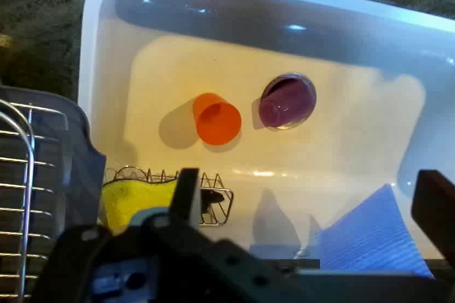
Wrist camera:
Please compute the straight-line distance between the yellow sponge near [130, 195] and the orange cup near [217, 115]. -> around 192 millimetres
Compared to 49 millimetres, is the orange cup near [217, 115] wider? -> yes
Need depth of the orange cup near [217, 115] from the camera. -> around 659 millimetres
